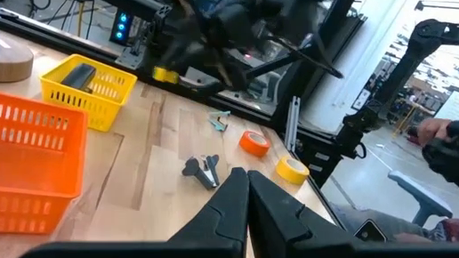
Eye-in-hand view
How far does the hand have to reach forward to get level with the orange bin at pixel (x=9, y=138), in centimeters? Format: JSON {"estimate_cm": 20.3}
distance left right from fingers to the orange bin, in centimeters? Format: JSON Positive means right. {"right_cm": -24.9}
